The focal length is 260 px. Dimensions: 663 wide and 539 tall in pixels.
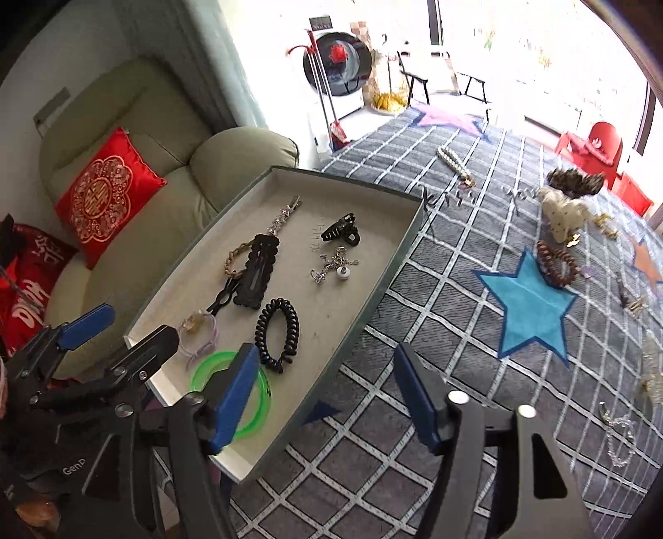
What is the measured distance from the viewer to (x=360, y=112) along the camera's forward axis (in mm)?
1641

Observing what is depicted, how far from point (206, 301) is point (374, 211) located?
20.6 centimetres

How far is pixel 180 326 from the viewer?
0.24 m

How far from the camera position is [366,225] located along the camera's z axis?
264mm

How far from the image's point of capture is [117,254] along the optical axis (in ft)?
1.76

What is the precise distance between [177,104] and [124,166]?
1.130ft

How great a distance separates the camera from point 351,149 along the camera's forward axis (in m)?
0.36

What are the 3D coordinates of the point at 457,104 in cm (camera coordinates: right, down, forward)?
(78.7, -105.6, 107.6)

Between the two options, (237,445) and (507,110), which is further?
(507,110)

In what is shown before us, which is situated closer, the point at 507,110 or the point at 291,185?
the point at 291,185

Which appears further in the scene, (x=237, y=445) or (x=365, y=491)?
(x=237, y=445)

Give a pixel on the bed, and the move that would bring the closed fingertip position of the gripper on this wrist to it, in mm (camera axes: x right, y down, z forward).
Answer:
(435, 290), offset (99, -30, 85)

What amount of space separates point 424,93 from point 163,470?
1742 millimetres

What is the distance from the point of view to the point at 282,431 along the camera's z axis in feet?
0.48

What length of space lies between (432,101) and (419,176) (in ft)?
4.39

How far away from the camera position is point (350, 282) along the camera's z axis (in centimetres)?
23.3

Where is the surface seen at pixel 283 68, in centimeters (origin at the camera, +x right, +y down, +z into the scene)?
(-17.3, -90.1, 77.7)

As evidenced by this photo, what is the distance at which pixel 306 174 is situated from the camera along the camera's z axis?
294 mm
